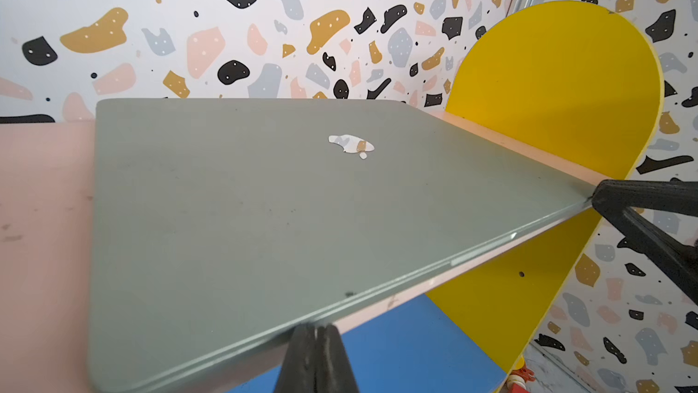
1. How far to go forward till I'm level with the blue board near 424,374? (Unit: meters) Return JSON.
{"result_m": 0.166}
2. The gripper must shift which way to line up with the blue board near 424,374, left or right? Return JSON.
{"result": "right"}
